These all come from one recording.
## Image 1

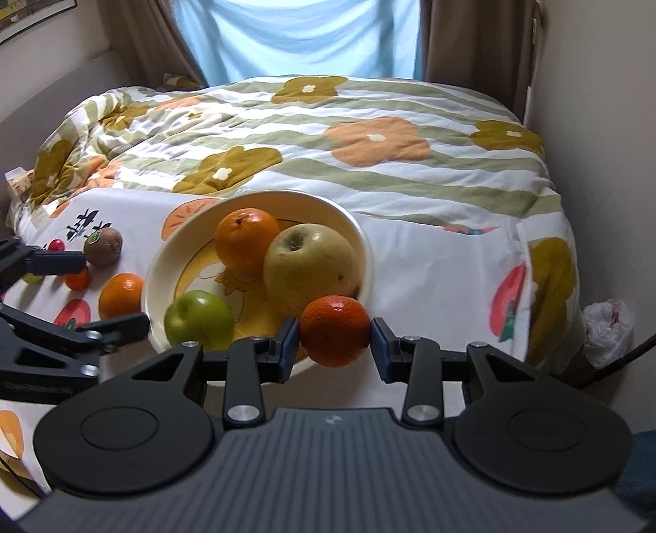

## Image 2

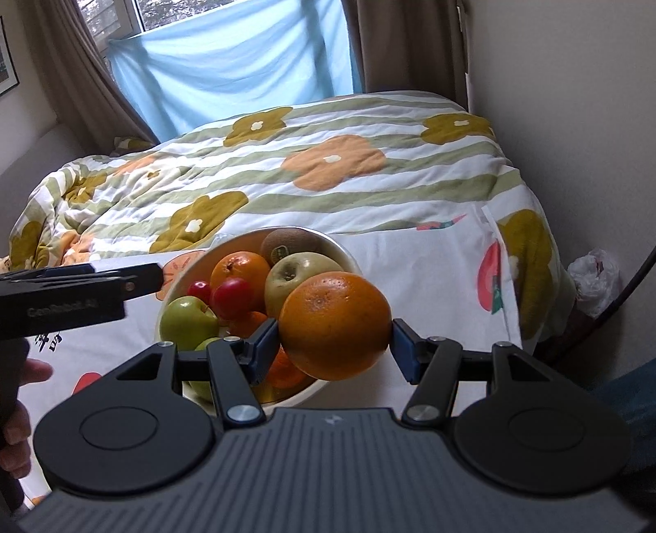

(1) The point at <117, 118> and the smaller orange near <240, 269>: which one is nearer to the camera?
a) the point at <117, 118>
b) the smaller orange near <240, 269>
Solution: b)
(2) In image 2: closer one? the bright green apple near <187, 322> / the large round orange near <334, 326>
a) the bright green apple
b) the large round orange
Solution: b)
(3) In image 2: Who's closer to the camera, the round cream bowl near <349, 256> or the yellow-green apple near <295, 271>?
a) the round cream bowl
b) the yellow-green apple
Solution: b)
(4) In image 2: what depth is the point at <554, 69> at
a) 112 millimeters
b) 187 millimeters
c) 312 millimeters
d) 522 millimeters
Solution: d)
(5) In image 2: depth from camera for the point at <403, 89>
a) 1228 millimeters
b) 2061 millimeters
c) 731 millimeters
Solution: a)
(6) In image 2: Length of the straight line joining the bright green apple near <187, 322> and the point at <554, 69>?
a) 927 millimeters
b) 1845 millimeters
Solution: a)
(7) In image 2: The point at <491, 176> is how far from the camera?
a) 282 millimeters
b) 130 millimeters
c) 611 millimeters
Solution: c)
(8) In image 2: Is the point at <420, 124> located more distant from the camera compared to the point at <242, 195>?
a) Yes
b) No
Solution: a)
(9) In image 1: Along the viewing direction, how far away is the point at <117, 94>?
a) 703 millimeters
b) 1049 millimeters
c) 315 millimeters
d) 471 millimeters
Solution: b)
